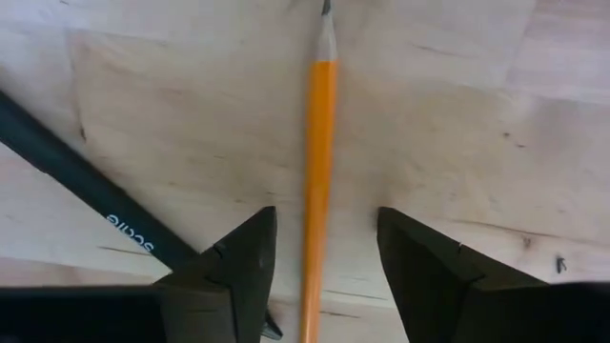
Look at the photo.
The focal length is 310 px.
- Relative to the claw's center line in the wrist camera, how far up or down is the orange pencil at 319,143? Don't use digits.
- three centimetres up
